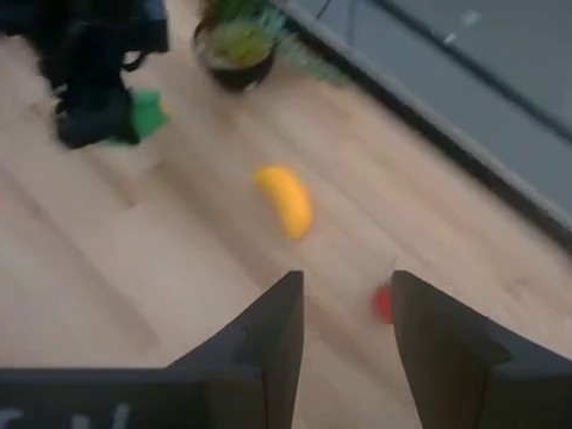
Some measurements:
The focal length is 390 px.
please estimate depth for pixel [11, 151]
Tell me briefly.
Answer: Along the camera's viewing axis, pixel [11, 151] is 48.6 centimetres out.
Depth of pixel [329, 153] from the viewer? Tell me briefly.
Answer: From where the picture was taken, pixel [329, 153] is about 48.2 centimetres away.
So how far away from us is pixel [435, 395] in this picture? Tell me briefly.
Answer: The depth of pixel [435, 395] is 7.5 centimetres.
How far does pixel [473, 203] sit from pixel [329, 153]? Tell me briefly.
Answer: Between pixel [329, 153] and pixel [473, 203], the distance is 18.8 centimetres.
Please tell me the depth of pixel [11, 311] as seen from the camera. Tell me briefly.
Answer: In camera coordinates, pixel [11, 311] has a depth of 41.8 centimetres.
What's the distance from my viewpoint to pixel [379, 138]? Tell me briefly.
Answer: Seen from the camera, pixel [379, 138] lies at a depth of 48.9 centimetres.
Tell me the distance from the viewpoint to pixel [271, 186]. Tell me briefly.
Answer: From the lens, pixel [271, 186] is about 44.0 centimetres away.
